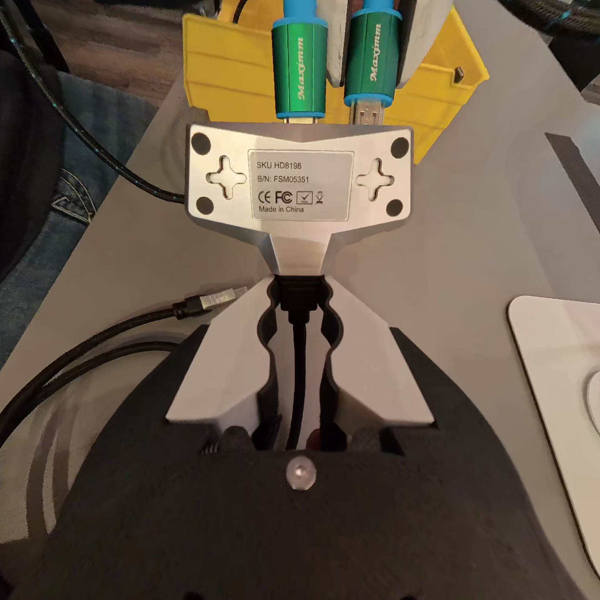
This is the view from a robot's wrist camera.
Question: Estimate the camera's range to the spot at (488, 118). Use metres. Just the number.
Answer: 0.413

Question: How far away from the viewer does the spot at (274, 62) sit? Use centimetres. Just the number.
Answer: 9.6

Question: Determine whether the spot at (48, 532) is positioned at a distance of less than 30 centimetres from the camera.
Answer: Yes

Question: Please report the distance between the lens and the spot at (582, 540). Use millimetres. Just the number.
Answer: 176

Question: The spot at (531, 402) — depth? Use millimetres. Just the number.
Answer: 215

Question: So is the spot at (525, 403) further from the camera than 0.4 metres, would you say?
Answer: No

